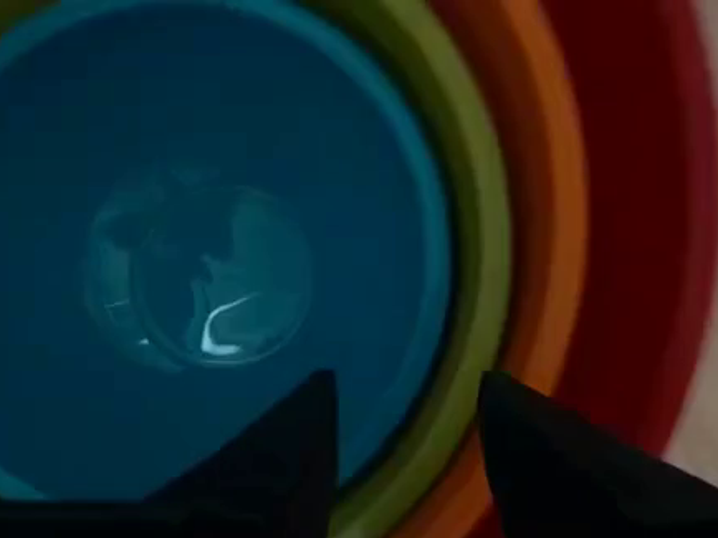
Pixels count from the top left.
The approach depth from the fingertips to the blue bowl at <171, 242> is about 3.2 in.
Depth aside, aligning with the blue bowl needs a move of 2.9 in left and 0.4 in up.
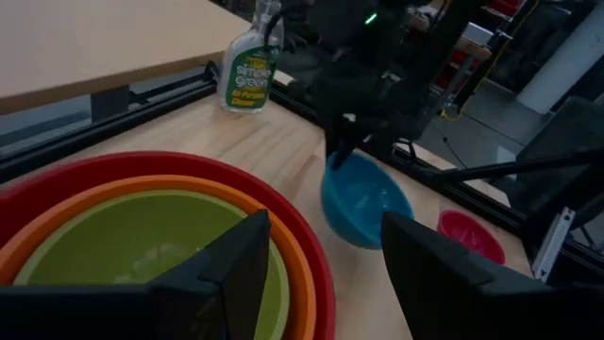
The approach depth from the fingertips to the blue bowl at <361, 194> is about 12.3 in.
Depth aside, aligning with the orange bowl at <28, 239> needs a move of 7.7 in left and 2.2 in down.
